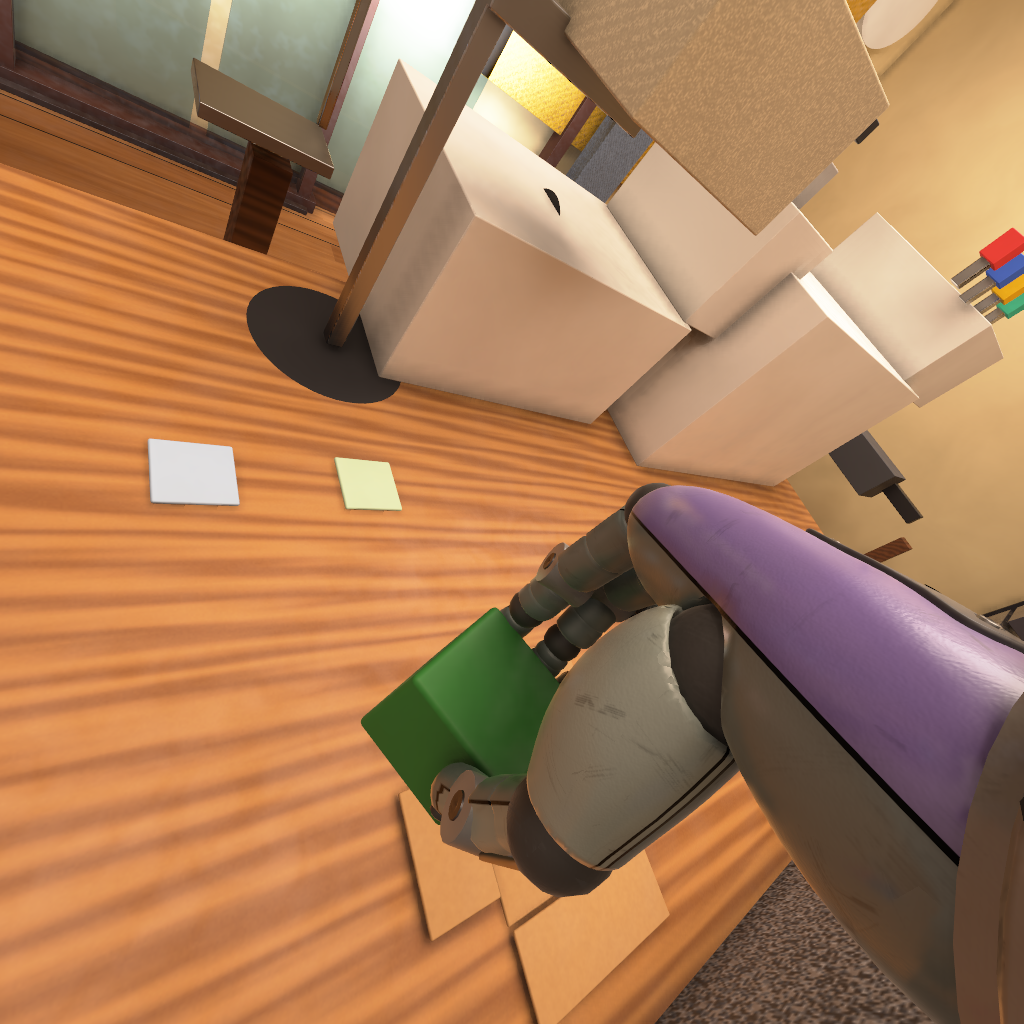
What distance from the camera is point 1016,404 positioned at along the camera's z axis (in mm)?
2104

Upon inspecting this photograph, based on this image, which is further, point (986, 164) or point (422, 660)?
point (986, 164)

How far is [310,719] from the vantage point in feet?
1.177

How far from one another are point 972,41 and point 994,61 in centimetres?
15.7

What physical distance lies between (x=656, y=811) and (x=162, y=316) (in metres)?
0.569

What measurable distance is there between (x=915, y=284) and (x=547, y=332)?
0.957 m

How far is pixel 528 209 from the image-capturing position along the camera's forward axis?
56.8 centimetres

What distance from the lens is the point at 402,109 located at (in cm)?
57.3

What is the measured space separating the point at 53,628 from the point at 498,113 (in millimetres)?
2470

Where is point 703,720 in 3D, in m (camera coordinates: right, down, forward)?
(0.029, 0.031, 0.075)

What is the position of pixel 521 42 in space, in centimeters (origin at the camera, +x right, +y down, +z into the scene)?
(3.5, -171.2, 181.8)

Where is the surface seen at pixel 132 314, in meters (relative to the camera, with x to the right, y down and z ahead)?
(-0.341, -0.177, 0.448)

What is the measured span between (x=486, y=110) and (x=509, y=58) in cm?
21.5

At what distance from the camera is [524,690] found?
166 millimetres

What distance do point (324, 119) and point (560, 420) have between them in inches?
24.32

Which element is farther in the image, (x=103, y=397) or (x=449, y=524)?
(x=449, y=524)

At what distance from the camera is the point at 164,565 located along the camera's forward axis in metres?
0.356

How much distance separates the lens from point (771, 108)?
361 millimetres

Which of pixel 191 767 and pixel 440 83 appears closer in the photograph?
pixel 191 767

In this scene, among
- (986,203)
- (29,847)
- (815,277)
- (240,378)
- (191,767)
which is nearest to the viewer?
(29,847)

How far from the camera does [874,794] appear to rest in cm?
4.9

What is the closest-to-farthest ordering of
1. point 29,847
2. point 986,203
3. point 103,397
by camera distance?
point 29,847, point 103,397, point 986,203

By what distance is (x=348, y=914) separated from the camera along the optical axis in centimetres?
31.3
